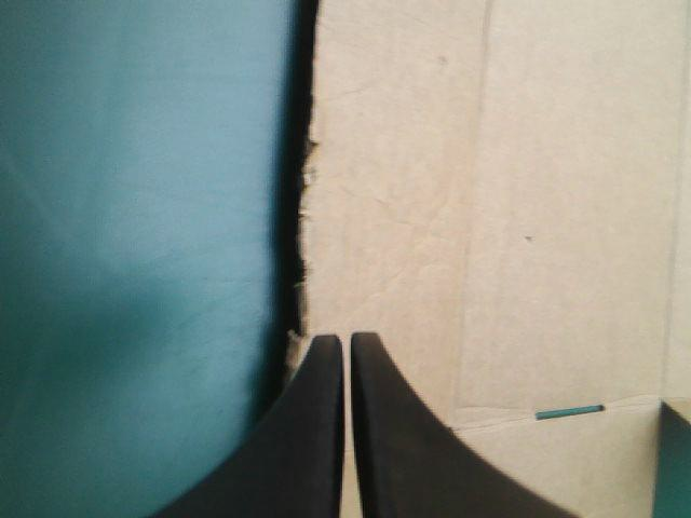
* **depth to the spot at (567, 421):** 0.306 m
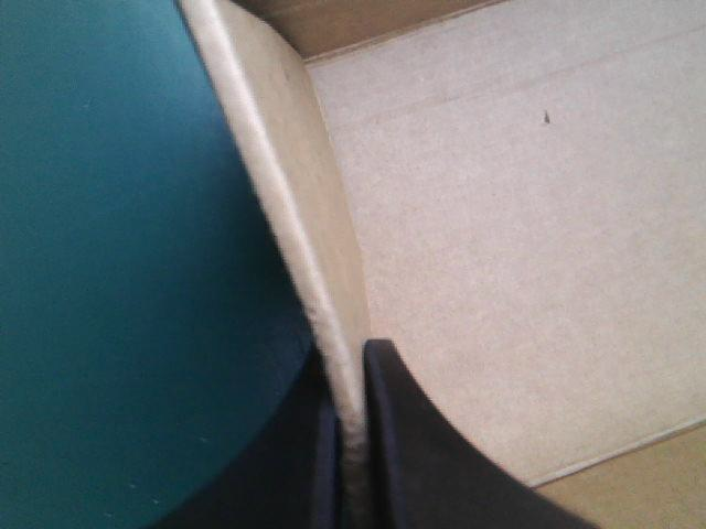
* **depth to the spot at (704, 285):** 0.198 m
